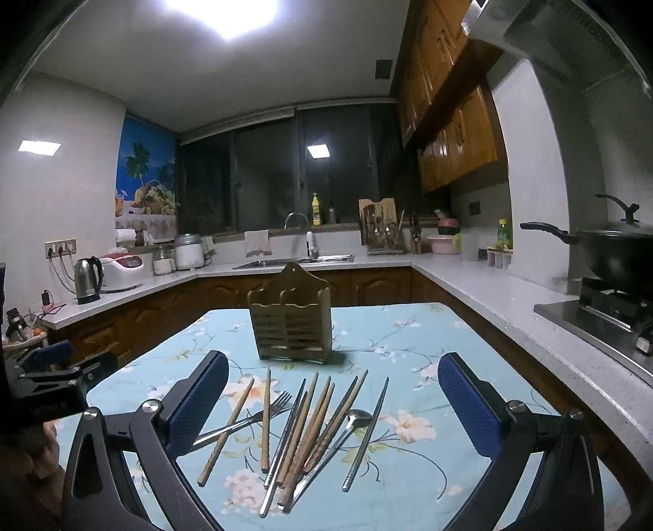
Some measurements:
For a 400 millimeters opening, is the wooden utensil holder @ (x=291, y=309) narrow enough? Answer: yes
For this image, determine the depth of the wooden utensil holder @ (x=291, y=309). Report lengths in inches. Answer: 17.6
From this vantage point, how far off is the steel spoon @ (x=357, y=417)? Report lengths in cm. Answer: 29.5
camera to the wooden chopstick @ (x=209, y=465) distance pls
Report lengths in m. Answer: 0.203
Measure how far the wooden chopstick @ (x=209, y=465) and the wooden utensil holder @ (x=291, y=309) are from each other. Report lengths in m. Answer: 0.299
